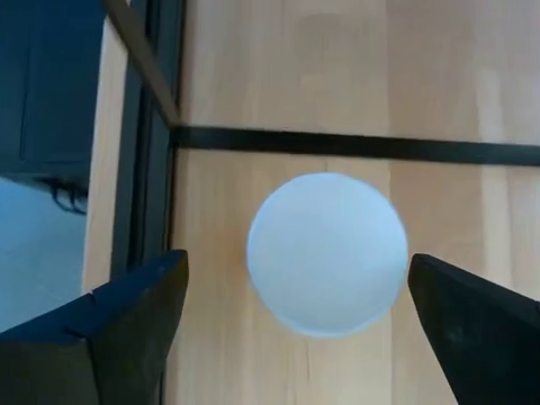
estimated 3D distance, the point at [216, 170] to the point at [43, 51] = 464 mm.
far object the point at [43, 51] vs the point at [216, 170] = The point at [43, 51].
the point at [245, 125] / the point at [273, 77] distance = 29 mm.
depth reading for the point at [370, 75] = 183 mm.
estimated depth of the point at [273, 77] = 177 mm.
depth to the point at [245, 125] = 172 mm.
